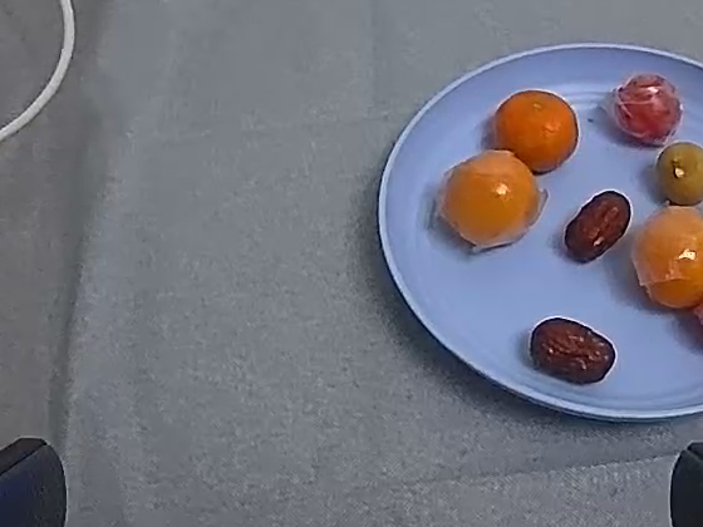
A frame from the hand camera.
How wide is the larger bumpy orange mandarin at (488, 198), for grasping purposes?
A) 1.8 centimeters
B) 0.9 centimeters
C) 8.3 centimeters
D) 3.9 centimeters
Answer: D) 3.9 centimeters
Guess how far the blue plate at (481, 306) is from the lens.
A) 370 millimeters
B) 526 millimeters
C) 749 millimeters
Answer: A) 370 millimeters
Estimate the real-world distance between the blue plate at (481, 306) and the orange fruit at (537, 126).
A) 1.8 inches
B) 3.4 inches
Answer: B) 3.4 inches
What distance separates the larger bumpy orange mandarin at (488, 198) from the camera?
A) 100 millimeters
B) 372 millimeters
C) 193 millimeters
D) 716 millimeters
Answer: B) 372 millimeters
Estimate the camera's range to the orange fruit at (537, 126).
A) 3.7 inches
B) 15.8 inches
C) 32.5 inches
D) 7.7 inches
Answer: B) 15.8 inches
